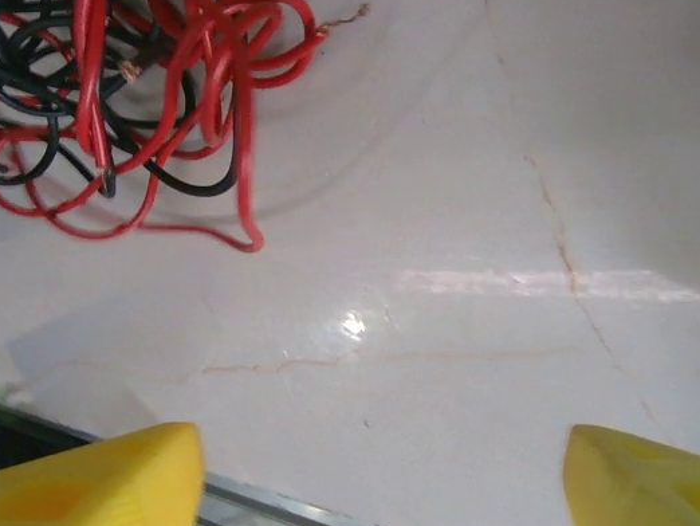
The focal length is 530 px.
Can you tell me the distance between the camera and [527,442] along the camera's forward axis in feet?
0.518

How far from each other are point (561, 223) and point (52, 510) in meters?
0.117

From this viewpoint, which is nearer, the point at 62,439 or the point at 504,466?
the point at 504,466

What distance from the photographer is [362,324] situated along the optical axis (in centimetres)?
17.7

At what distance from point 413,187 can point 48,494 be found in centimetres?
10.8

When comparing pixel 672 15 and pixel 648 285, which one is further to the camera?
pixel 648 285

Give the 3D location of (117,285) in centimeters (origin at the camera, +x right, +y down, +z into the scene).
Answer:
(-11.0, 1.0, 25.4)

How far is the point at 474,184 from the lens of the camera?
0.450ft

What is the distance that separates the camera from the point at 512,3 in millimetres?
116

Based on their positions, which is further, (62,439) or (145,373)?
(62,439)

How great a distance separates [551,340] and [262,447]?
149mm

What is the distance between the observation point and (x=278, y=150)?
6.67 inches

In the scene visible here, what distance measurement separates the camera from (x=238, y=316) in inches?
8.36

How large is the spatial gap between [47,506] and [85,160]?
19.0cm

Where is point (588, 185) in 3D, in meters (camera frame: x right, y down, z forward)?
(0.056, -0.018, 0.121)

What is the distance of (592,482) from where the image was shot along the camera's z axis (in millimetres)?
82

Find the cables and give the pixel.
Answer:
(113, 74)

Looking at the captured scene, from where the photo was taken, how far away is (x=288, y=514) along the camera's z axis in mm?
248
